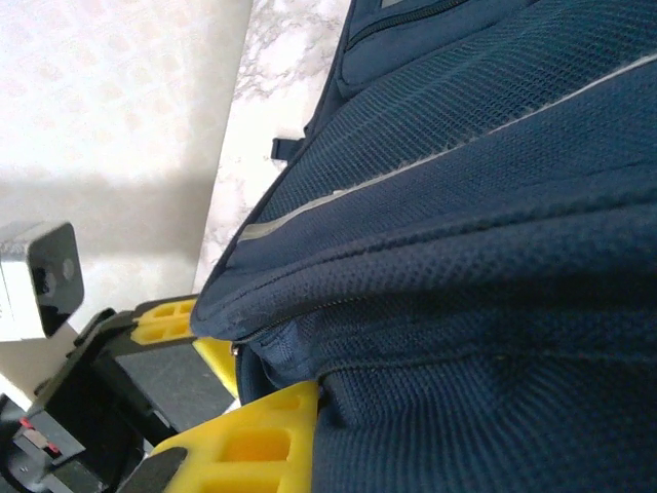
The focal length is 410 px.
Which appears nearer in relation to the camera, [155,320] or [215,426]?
[215,426]

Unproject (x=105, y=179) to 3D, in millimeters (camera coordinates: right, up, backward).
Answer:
(-339, 107, -610)

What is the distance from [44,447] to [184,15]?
2.100 feet

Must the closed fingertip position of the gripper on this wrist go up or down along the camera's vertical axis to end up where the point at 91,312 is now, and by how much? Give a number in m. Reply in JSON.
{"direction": "down", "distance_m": 0.066}

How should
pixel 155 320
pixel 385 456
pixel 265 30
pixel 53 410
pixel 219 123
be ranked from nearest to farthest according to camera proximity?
pixel 385 456 → pixel 53 410 → pixel 155 320 → pixel 265 30 → pixel 219 123

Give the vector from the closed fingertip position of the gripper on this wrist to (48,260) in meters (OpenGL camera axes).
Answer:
(-0.117, 0.032, -0.074)

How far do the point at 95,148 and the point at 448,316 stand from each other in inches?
25.84

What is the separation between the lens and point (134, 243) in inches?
26.02

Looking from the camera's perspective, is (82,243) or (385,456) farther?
(82,243)

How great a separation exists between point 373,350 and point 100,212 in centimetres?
65.4

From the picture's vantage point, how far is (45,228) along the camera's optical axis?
17.3 cm

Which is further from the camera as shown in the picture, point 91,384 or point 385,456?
point 91,384

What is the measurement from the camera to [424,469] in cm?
5.7

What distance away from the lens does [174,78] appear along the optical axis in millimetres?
628

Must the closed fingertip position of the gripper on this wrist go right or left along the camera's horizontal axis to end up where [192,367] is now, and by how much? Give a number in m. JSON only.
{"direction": "left", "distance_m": 0.060}

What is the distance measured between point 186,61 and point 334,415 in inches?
26.96

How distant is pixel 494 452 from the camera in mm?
54

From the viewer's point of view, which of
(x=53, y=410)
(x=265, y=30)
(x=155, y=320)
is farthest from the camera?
(x=265, y=30)

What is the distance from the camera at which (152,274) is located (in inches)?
27.26

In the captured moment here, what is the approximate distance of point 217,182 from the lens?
2.073 feet

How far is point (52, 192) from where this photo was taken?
0.574 metres

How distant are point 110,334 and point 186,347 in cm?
5.0

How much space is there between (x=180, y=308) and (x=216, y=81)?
22.28 inches

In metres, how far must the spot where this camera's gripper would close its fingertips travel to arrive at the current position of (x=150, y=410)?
0.128

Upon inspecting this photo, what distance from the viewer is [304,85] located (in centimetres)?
46.2

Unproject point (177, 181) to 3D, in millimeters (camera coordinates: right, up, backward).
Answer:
(-253, 115, -674)

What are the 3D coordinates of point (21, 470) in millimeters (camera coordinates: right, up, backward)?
(-129, -93, -168)
